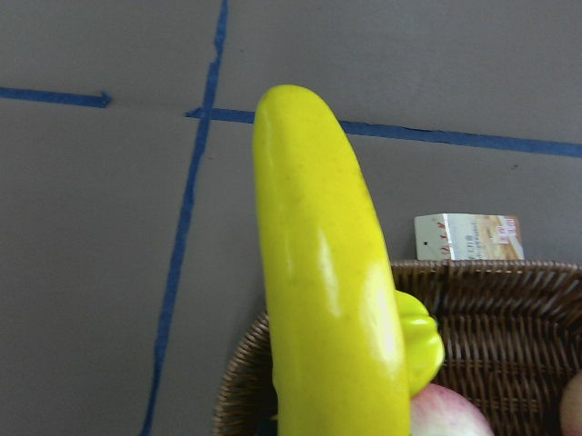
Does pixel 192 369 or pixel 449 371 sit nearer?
pixel 449 371

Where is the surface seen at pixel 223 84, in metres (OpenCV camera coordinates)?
(-0.058, -0.111, 0.352)

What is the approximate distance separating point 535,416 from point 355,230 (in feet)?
0.798

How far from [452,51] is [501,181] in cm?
11.1

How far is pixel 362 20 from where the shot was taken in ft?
1.137

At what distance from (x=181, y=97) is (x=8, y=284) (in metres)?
0.211

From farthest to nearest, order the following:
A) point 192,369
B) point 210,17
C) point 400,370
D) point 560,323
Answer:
point 210,17
point 192,369
point 560,323
point 400,370

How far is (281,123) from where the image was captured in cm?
14.4

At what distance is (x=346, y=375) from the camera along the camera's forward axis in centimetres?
10.9

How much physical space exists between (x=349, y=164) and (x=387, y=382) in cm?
6.7

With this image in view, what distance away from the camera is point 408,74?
1.095 feet

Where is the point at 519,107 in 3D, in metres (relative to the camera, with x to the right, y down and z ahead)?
(0.173, -0.083, 0.319)

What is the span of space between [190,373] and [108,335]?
0.073m

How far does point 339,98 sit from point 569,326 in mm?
231

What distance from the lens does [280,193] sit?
13.2 centimetres

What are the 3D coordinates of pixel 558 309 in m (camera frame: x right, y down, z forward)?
(0.175, 0.061, 0.276)

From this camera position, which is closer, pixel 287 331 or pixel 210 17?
pixel 287 331

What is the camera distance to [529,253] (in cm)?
30.0

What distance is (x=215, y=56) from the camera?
0.357 meters

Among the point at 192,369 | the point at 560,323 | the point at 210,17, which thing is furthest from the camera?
the point at 210,17

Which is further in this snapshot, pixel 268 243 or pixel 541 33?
pixel 541 33

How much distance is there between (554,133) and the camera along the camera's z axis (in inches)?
12.32

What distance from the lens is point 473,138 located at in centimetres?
31.9
